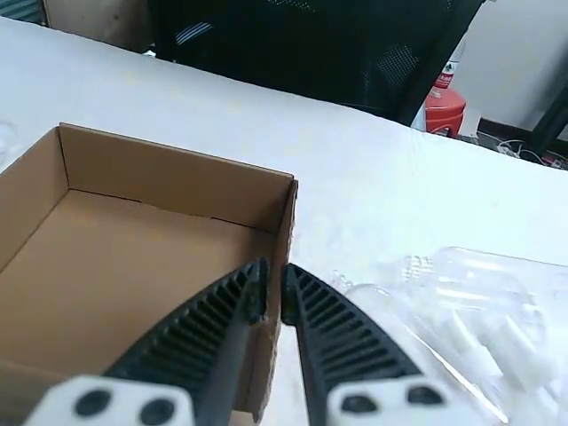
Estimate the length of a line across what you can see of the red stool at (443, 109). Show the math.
True size: about 15.4 cm
Endpoints: (440, 130), (448, 88)
Size in pixels = sqrt((448 - 440)^2 + (130 - 88)^2) = 43 px
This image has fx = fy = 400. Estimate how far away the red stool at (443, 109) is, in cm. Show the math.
Depth = focal length * true size / size in pixels = 400 * 15.4 / 43 = 143.3 cm
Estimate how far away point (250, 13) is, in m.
0.559
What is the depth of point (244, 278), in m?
0.127
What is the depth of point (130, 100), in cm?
37.8
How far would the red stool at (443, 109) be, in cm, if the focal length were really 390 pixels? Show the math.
Depth = focal length * true size / size in pixels = 390 * 15.4 / 43 = 139.7 cm
